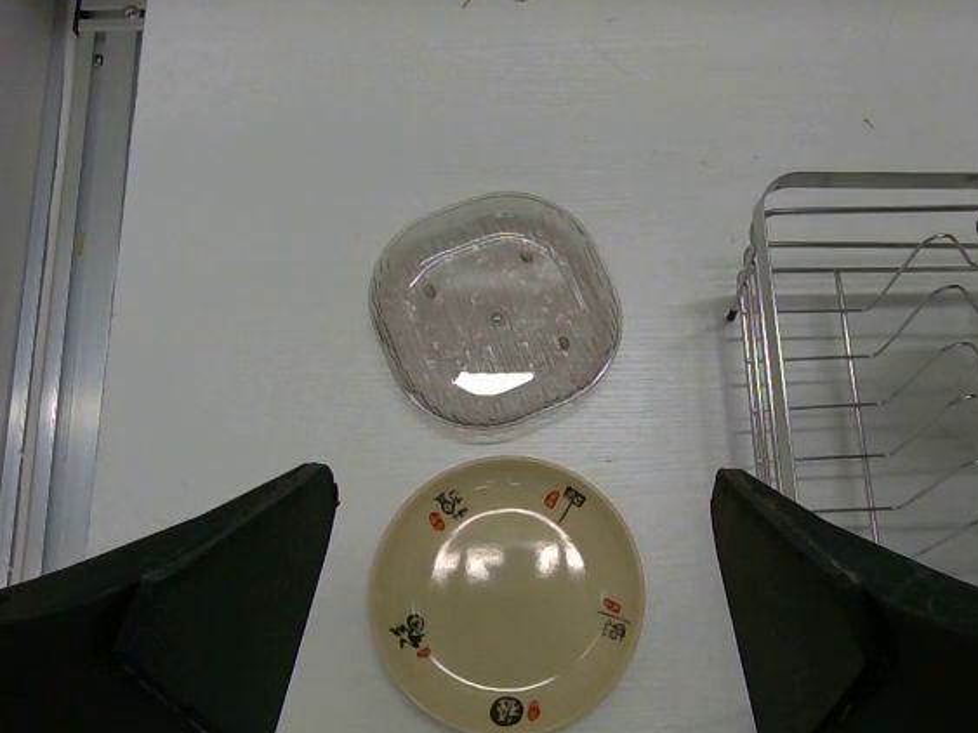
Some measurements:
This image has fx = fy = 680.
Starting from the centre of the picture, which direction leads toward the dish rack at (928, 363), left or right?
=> right
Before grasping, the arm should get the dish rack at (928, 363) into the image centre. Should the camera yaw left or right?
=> right
